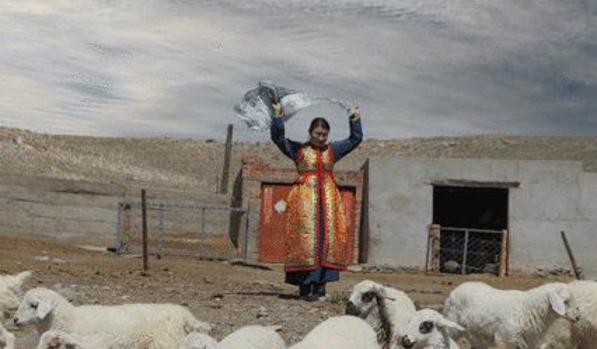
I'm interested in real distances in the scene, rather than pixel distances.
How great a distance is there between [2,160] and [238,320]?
3785 cm

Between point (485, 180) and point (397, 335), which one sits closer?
point (397, 335)

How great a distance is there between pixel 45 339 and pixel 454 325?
2.71 metres

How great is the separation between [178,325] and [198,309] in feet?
11.3

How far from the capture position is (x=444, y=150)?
48.4m

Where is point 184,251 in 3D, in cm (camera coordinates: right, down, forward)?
(-341, 230, 2001)

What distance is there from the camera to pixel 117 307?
18.2ft

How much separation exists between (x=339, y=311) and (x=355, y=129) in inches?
91.6

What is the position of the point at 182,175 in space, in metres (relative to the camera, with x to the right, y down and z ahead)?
(-8.85, 0.11, 51.39)

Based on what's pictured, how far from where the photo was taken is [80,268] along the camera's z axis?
13.8m

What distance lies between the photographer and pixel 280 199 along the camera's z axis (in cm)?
1971

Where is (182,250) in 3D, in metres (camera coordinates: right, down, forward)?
(-3.58, 2.34, 20.76)

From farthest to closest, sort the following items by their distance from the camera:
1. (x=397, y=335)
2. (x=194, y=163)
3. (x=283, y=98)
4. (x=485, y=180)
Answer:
1. (x=194, y=163)
2. (x=485, y=180)
3. (x=283, y=98)
4. (x=397, y=335)

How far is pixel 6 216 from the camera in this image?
61.7 feet

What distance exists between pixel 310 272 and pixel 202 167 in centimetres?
4534

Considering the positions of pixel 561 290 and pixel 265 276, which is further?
pixel 265 276

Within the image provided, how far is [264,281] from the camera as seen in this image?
1443cm

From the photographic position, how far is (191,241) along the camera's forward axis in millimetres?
22464

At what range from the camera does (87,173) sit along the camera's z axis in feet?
142

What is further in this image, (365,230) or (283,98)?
(365,230)

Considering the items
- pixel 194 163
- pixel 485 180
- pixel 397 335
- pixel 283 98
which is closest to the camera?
pixel 397 335

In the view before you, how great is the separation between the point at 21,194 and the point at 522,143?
130 feet

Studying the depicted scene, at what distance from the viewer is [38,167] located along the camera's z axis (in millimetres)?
41382
